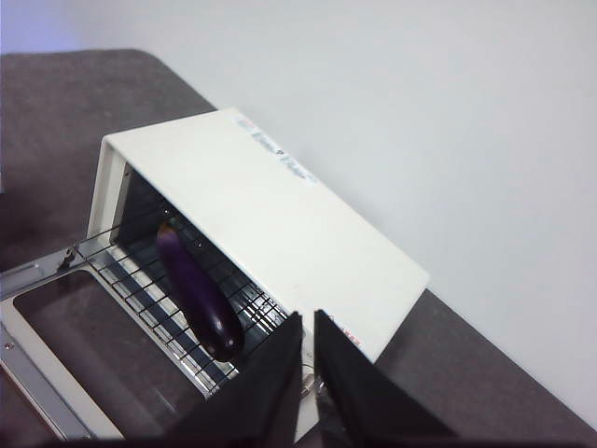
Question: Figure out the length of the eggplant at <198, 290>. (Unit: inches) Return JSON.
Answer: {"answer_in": 7}

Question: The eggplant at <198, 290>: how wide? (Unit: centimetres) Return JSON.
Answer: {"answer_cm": 5}

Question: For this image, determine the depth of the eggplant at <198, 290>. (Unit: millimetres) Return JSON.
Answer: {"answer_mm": 467}

